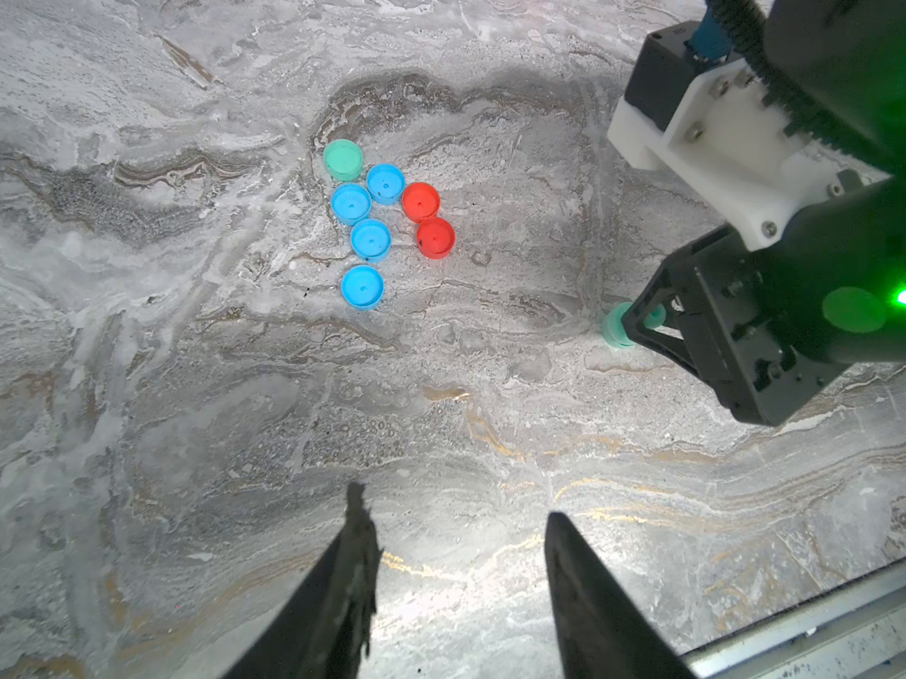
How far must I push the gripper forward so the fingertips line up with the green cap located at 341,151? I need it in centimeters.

22.1 centimeters.

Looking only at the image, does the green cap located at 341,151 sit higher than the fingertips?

Yes.

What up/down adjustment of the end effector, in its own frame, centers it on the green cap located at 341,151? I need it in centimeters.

Up 6.6 centimeters.

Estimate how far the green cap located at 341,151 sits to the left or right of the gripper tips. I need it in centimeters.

Left 8.1 centimeters.

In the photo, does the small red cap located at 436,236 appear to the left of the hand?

Yes.

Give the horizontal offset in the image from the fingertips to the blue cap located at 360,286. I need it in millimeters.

Left 63 millimeters.

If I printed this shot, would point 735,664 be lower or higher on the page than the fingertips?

Lower.

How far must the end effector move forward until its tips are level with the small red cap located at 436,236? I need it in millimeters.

191 millimeters.

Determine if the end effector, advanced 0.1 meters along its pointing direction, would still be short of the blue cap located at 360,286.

Yes.

